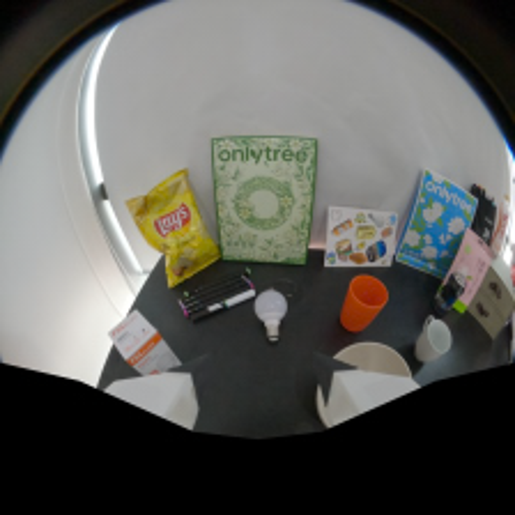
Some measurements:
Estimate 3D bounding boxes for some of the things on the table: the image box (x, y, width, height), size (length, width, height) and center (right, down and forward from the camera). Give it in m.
1. white orange box: [108, 310, 74, 65], [0.062, 0.060, 0.128], [-0.155, 0.147, 0.242] m
2. white light bulb: [255, 290, 32, 50], [0.062, 0.052, 0.065], [0.021, 0.103, 0.336] m
3. orange plastic cup: [340, 276, 49, 57], [0.079, 0.077, 0.093], [0.191, 0.090, 0.323] m

